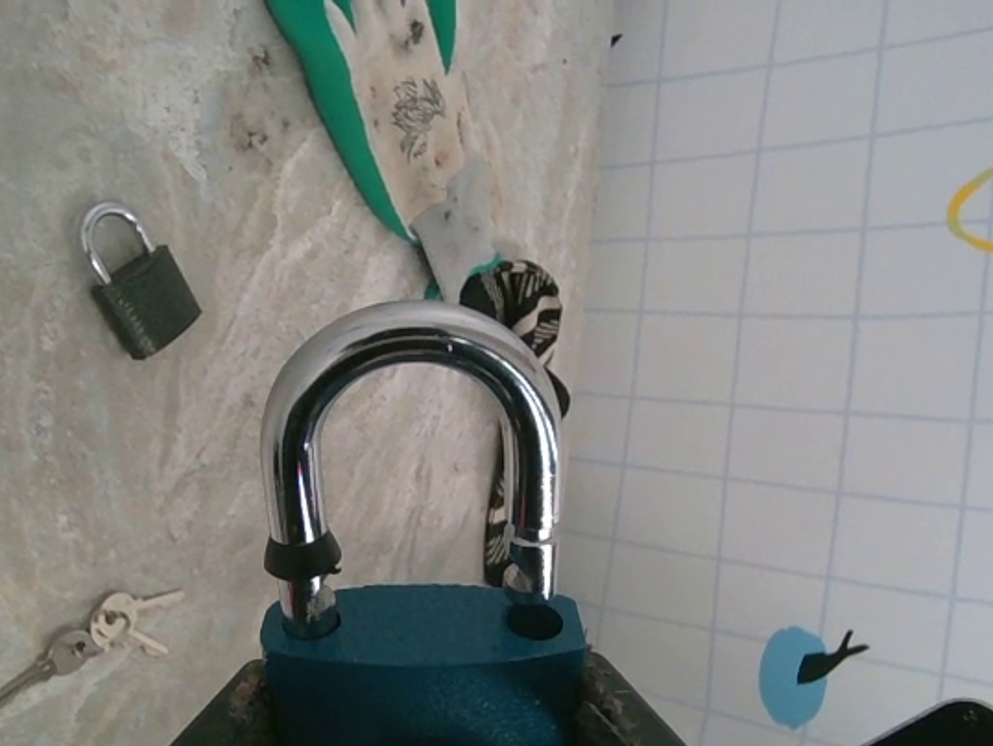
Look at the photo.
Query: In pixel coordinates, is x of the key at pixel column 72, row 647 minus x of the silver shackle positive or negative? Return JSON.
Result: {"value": "negative"}
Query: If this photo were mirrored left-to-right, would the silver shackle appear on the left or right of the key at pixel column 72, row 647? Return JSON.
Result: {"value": "left"}
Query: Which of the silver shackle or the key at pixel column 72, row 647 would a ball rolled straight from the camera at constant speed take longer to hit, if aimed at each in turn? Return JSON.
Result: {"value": "the key"}
